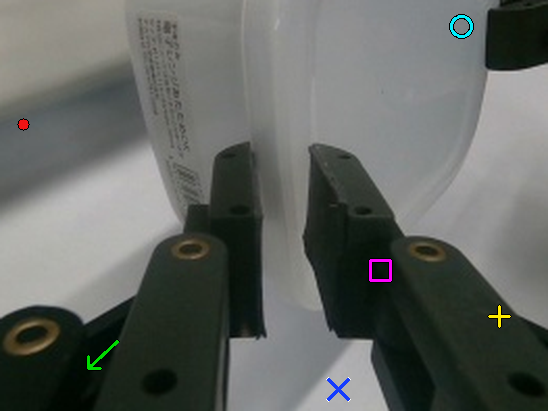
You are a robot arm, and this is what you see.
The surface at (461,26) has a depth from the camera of 166 mm.
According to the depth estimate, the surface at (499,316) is 64 mm from the camera.
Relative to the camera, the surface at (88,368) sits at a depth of 62 mm.
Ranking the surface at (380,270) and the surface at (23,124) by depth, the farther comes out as the surface at (23,124).
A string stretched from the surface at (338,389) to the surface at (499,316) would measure 137 mm.
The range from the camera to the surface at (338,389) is 187 mm.
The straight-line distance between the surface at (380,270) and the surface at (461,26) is 125 mm.
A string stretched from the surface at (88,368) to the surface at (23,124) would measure 191 mm.
